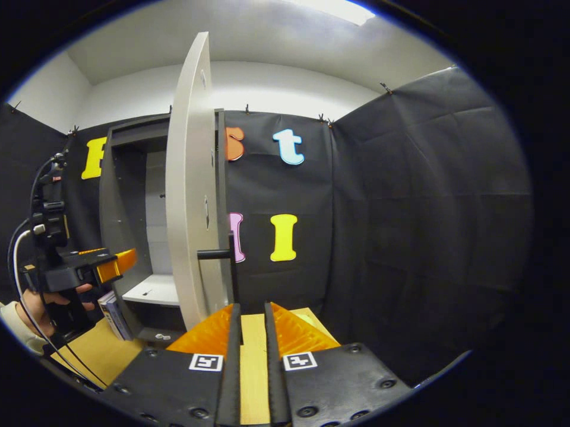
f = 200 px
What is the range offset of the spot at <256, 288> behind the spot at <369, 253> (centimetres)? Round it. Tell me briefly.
14 cm farther.
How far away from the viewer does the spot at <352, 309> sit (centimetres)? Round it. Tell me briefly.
86 cm from the camera.
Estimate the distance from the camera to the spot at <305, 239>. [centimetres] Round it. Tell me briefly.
Depth: 105 cm.
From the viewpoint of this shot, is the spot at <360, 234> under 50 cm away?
no
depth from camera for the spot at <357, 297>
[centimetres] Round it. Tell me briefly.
About 85 cm from the camera.
